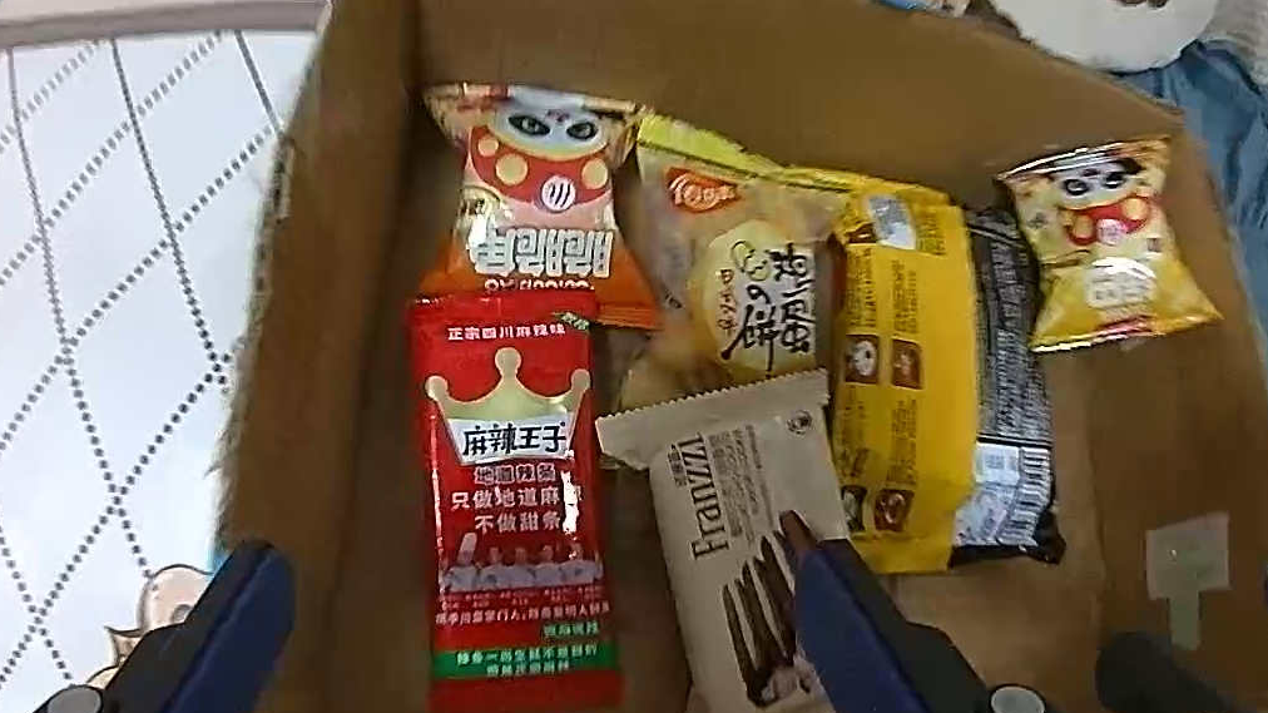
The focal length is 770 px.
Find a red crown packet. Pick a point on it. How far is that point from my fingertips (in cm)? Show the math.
Where the fingertips would meet: pixel (540, 537), depth ≈ 13.1 cm
Red crown packet: pixel (518, 504), depth ≈ 23.3 cm
Ahead = object depth − fingertip depth = 23.3 − 13.1 = 10.2 cm
Right of the fingertips ≈ -0.7 cm
Down from the fingertips ≈ 1.7 cm
Distance = √(ahead² + right² + down²) = √(10.2² + (-0.7)² + 1.7²) = 10.4 cm
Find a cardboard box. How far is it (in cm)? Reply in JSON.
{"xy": [1163, 466], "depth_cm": 24.2}
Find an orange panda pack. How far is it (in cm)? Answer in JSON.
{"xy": [543, 213], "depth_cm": 24.5}
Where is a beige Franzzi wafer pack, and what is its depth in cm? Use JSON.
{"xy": [743, 554], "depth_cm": 22.2}
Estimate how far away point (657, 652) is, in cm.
23.5
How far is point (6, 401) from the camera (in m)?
0.25
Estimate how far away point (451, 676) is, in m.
0.22
